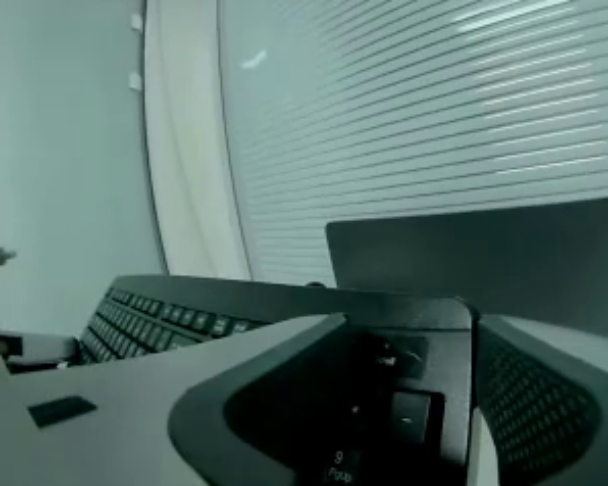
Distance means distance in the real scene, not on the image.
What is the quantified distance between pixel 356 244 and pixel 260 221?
1.169 ft

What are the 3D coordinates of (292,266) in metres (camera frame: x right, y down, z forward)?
(-0.027, 0.056, 0.783)

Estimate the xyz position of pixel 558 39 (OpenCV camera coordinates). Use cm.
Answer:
(31.8, -25.9, 24.9)

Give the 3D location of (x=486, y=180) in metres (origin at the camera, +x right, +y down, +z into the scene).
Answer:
(0.260, -0.083, 0.387)

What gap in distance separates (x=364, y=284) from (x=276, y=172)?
345 millimetres

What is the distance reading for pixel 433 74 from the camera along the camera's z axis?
0.40m

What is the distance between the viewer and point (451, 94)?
15.31 inches

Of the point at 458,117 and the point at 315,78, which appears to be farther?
the point at 315,78

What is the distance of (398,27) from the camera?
1.383 feet

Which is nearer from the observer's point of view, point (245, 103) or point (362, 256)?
point (362, 256)

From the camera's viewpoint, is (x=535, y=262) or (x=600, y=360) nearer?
(x=600, y=360)

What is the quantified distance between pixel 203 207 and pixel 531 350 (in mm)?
1232

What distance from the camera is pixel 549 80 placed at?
276mm

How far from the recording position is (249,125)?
793 millimetres

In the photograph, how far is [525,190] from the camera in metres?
0.35

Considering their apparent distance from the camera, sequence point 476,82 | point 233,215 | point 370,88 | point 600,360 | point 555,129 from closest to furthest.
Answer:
1. point 600,360
2. point 555,129
3. point 476,82
4. point 370,88
5. point 233,215

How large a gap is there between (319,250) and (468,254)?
352 mm

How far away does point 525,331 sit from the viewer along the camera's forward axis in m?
0.08

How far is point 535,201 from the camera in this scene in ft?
1.12

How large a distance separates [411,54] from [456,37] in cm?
8.3

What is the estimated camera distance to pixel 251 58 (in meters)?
0.74

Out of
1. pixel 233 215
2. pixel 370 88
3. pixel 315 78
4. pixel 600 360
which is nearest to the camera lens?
pixel 600 360

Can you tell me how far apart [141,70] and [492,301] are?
1868 millimetres
